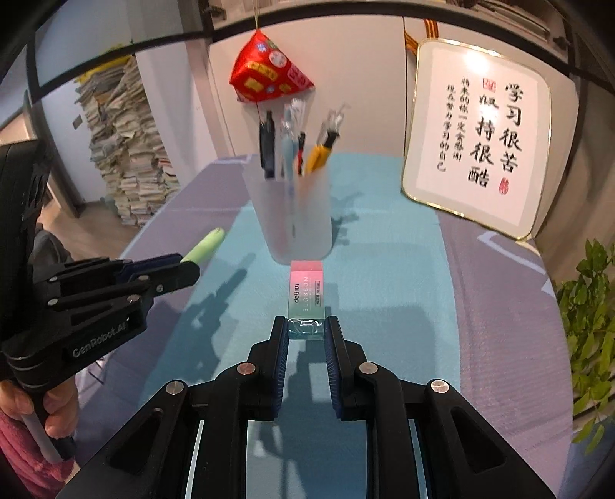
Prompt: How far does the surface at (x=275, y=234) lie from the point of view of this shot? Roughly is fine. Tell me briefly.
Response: The camera is separated from the surface at (x=275, y=234) by 0.21 meters.

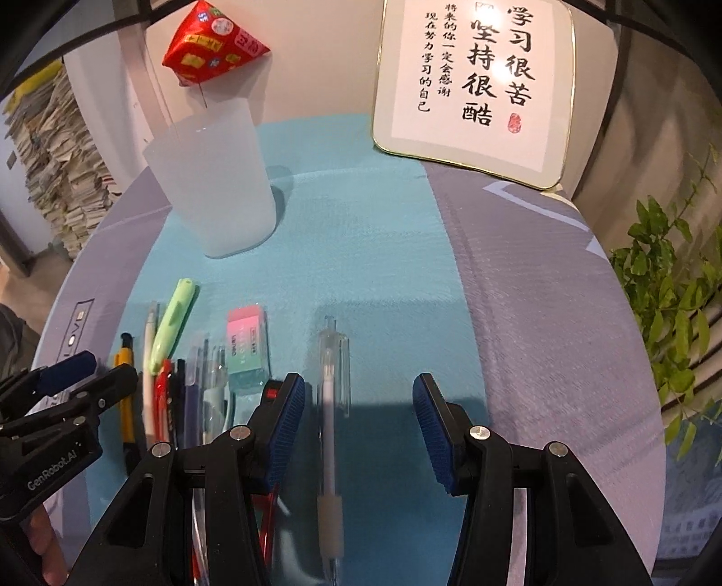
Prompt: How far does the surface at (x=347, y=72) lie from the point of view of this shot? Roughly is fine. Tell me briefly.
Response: The camera is separated from the surface at (x=347, y=72) by 0.40 meters.

